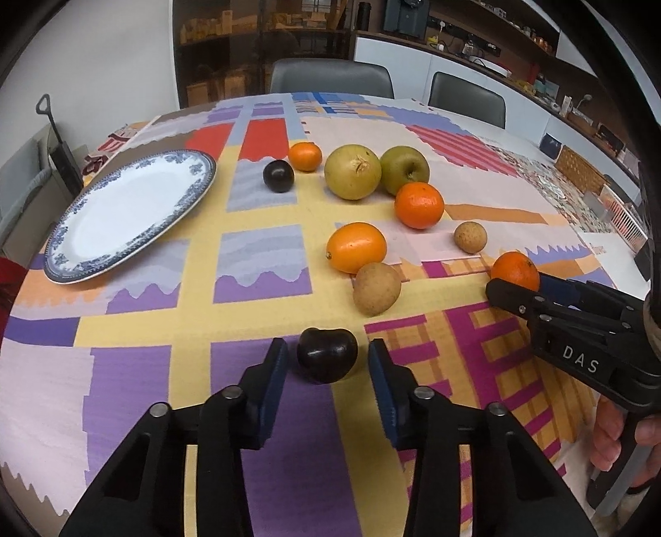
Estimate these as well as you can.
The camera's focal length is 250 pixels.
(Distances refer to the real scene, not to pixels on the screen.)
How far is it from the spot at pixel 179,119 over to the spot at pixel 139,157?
197 millimetres
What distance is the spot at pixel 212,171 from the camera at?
211 millimetres
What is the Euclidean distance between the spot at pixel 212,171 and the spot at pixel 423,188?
190 millimetres
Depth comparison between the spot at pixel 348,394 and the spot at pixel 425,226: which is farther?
the spot at pixel 425,226
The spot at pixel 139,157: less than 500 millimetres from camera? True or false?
true
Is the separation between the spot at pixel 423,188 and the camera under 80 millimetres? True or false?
false
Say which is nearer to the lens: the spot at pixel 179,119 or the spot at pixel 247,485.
the spot at pixel 247,485
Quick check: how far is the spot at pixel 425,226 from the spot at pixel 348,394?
138 millimetres
